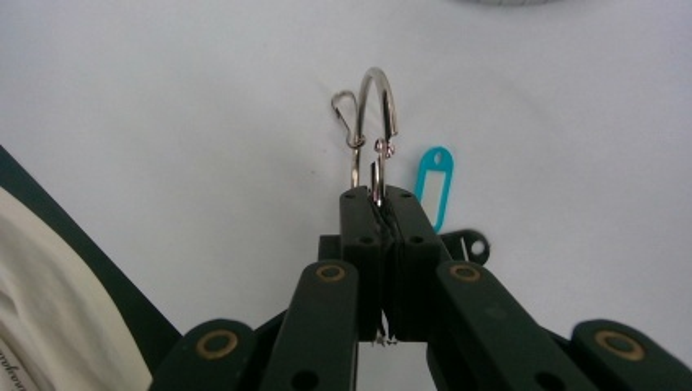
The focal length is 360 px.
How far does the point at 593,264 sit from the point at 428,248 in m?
0.144

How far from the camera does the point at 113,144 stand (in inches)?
8.89

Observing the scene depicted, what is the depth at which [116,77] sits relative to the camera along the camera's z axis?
219mm

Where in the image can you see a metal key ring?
(374, 129)

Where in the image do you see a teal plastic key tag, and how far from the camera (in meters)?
(434,186), 0.189 meters

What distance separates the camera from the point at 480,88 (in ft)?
0.585

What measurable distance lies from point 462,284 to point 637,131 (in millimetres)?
158

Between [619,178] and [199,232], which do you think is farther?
[199,232]

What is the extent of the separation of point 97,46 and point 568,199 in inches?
11.26

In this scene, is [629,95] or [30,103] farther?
[30,103]

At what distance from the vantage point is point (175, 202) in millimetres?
222

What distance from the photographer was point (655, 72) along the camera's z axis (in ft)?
0.535

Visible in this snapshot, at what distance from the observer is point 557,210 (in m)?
0.179

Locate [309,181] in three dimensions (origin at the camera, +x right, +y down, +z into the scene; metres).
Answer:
(-0.020, -0.008, 0.202)

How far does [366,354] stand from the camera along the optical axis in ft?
0.679

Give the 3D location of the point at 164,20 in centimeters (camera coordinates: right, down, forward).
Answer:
(-10.7, -10.3, 20.8)

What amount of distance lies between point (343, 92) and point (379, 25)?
0.039 m

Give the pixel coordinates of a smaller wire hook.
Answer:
(346, 118)

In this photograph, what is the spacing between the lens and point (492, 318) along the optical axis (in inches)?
2.39

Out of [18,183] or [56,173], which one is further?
[18,183]
